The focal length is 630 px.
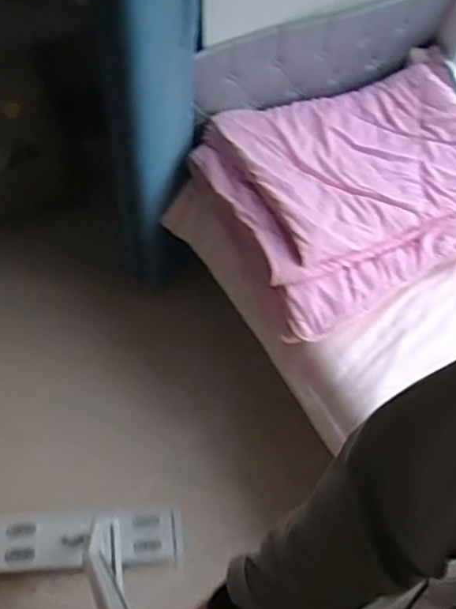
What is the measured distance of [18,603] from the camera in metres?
1.28

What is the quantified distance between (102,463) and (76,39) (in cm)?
105.0

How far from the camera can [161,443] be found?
157.7 cm

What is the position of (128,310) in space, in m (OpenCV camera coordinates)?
(-0.283, 0.020, 1.797)

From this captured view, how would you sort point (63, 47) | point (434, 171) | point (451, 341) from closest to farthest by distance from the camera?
point (451, 341) < point (434, 171) < point (63, 47)

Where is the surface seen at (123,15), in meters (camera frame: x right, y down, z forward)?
(-0.192, -0.529, 1.188)

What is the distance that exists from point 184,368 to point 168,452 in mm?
290

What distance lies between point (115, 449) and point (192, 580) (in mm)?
382

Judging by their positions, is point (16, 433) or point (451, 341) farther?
point (16, 433)

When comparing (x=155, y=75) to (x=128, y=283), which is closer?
(x=155, y=75)

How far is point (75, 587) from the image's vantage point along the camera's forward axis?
1333 millimetres

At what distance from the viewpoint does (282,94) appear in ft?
4.91

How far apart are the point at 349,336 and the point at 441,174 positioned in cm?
43.2

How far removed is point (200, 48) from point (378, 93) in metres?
0.47

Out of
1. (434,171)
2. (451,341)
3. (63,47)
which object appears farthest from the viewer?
(63,47)

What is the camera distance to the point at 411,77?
1.52m

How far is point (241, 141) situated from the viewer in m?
1.38

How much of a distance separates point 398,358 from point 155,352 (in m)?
0.76

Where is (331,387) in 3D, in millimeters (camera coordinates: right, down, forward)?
(209, 168, 1261)

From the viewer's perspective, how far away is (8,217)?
174.5 centimetres

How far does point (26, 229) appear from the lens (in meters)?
1.79

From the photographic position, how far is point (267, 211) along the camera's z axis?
1.30 metres

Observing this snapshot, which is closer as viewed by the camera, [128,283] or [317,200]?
[317,200]
